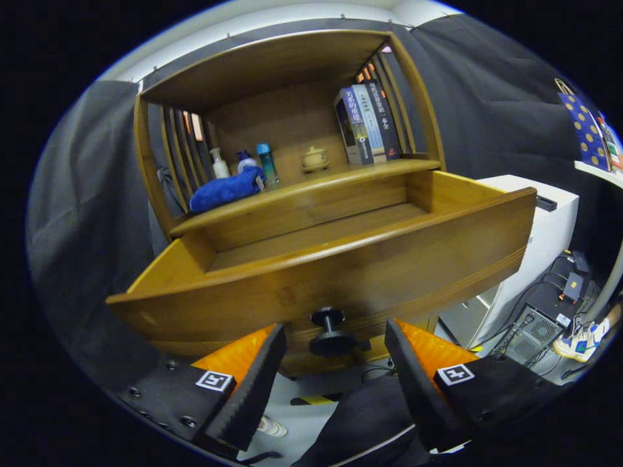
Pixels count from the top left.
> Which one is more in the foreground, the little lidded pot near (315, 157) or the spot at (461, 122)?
The little lidded pot near (315, 157)
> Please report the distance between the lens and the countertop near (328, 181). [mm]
354 mm
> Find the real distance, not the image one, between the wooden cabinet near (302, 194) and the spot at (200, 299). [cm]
25.5 cm
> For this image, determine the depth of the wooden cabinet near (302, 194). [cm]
35.2 cm
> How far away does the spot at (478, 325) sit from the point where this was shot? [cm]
36.7 cm
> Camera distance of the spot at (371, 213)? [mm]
472 mm
